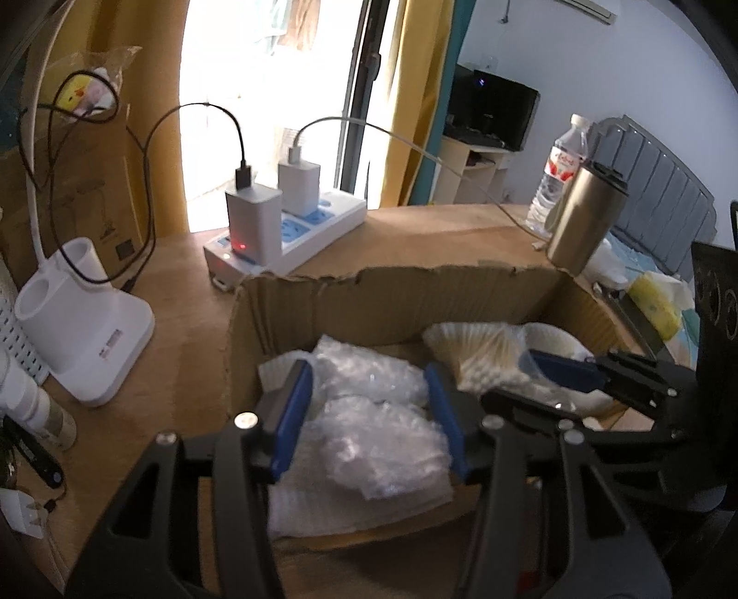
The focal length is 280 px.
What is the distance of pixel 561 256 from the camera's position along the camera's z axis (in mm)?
335

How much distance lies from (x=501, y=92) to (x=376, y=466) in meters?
1.951

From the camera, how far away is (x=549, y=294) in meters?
0.219

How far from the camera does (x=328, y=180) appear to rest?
50.28 inches

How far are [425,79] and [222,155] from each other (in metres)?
1.222

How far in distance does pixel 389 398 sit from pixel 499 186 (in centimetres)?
193.9

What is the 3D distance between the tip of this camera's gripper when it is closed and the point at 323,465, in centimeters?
5.4

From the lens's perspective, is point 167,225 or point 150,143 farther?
point 167,225

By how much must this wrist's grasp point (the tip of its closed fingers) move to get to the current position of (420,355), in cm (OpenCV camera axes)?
(4.0, 0.7, 7.2)

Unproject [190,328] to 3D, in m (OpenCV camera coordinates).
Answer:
(-0.138, 0.024, 0.190)

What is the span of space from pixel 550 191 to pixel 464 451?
0.462 meters

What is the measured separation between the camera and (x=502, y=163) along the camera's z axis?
1.412 m

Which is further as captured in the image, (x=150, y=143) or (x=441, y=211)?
(x=441, y=211)

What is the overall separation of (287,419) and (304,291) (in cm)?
8.6

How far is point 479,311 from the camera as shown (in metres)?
0.204

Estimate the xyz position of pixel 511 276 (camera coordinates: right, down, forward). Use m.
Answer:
(0.109, -0.016, 0.192)

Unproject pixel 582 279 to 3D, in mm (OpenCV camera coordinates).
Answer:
(333, -28, 341)

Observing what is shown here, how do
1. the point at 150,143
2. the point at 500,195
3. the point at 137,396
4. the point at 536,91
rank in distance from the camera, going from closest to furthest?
the point at 137,396
the point at 150,143
the point at 536,91
the point at 500,195

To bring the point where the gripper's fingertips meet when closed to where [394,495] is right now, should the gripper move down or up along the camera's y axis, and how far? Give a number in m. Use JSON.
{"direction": "down", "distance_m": 0.033}

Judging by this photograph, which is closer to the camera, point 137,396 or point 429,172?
point 137,396

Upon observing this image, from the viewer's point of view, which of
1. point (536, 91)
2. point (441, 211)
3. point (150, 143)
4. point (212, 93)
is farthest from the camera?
point (536, 91)

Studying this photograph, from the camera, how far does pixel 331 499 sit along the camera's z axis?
7.9 cm

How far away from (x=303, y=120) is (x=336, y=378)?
1.562m

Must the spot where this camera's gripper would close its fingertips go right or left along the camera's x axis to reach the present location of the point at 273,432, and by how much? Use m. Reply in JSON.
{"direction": "left", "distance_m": 0.027}

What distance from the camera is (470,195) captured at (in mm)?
1333

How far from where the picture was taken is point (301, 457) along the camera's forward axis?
87 millimetres

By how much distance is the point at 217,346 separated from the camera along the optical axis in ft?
0.607
